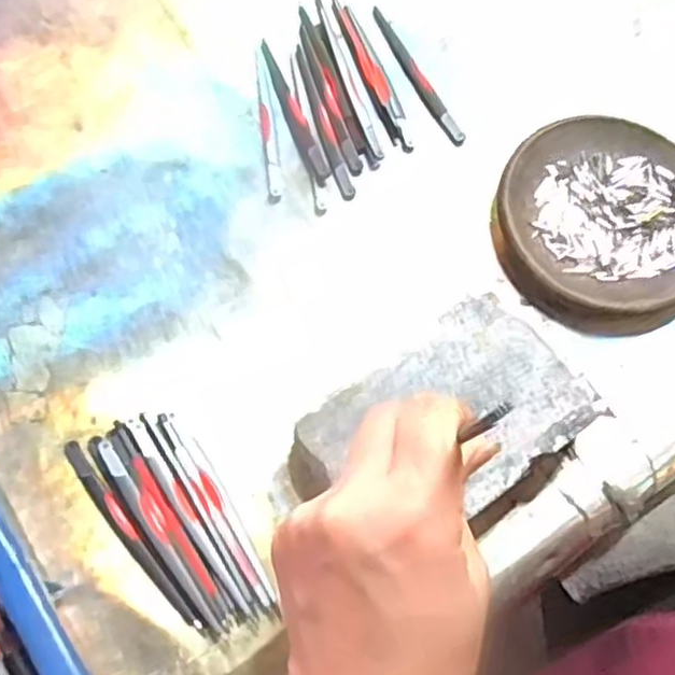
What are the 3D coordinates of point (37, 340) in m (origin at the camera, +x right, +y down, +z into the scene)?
(-0.152, 0.002, 0.393)

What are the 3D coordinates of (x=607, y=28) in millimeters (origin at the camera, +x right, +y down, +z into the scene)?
(162, -185, 467)

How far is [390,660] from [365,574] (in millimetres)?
27

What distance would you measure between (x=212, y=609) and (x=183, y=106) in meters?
0.272

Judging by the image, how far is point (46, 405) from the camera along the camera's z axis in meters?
0.381

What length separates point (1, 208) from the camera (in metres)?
0.416

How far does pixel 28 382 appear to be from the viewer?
1.263 ft

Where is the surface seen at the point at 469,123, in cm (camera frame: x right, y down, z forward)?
(7.4, -12.0, 43.5)

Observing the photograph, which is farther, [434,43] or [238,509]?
[434,43]

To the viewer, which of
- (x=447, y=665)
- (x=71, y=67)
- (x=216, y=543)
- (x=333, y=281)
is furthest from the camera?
(x=71, y=67)

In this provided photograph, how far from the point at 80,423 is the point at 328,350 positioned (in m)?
0.127

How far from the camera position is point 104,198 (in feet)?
1.382

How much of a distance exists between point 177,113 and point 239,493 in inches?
8.56

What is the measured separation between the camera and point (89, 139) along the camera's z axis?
0.433m

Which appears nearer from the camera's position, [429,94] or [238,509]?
[238,509]

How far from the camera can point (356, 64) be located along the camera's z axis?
447 millimetres

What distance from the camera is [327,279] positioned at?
0.408 m

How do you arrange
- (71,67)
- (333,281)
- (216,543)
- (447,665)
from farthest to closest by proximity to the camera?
1. (71,67)
2. (333,281)
3. (216,543)
4. (447,665)

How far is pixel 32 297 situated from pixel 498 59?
29.3cm

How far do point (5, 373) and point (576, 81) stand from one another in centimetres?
34.9

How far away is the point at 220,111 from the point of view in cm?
44.0

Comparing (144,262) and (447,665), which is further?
(144,262)

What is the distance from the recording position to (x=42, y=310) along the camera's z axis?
1.311ft
